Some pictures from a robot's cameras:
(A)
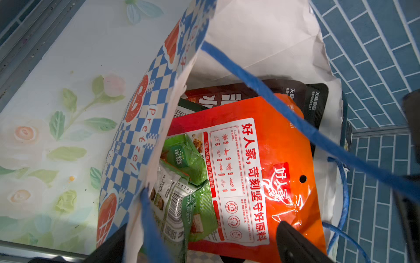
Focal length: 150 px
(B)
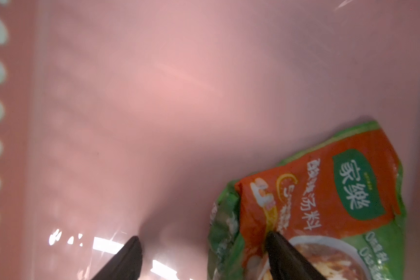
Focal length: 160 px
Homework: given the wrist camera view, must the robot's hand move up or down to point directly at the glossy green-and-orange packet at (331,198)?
Up

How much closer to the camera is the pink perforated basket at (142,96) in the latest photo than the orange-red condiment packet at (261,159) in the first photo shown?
0.063 m

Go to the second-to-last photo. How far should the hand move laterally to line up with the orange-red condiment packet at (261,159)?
Right by 0.057 m

